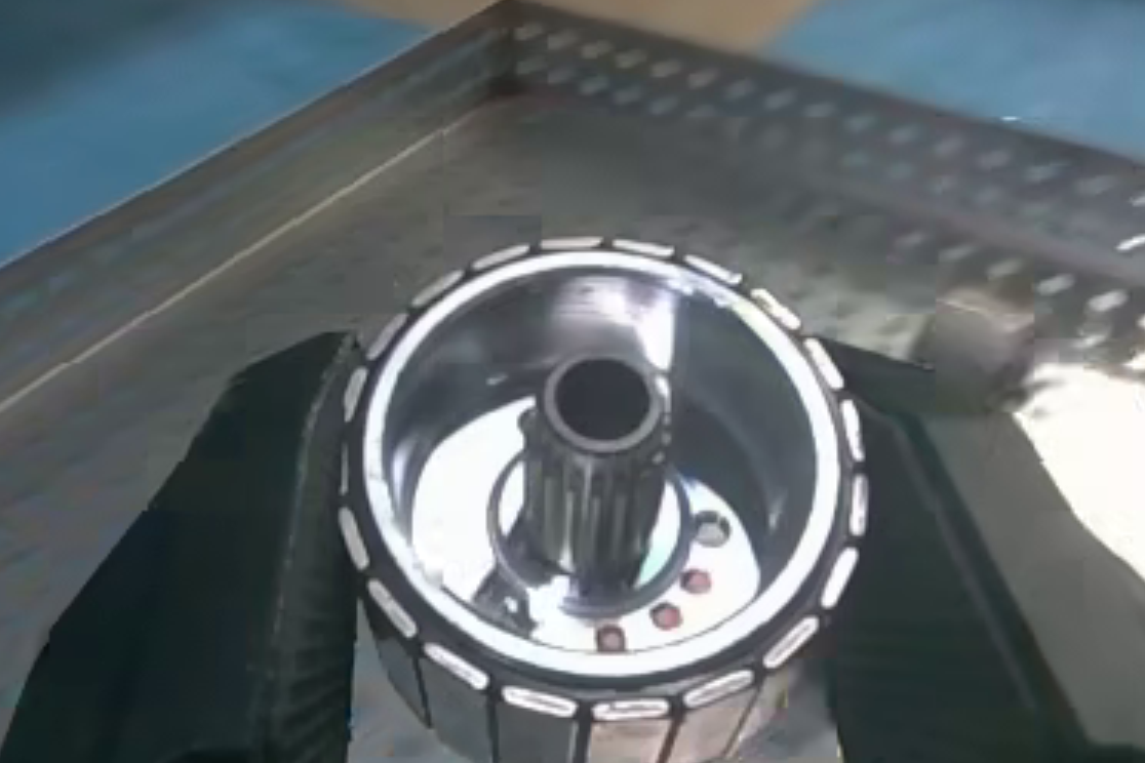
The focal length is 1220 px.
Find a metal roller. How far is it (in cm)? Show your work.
Location: (604, 487)
Edges: (340, 516), (866, 516)
Apparent span = 866 − 340 = 526 px
True span ≈ 3.5 cm
Distance = focal length × true span ÷ apparent span = 1220 × 3.5 ÷ 526 = 8.1 cm
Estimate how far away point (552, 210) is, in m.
0.441
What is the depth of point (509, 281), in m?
0.095
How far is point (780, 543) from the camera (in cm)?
8.2
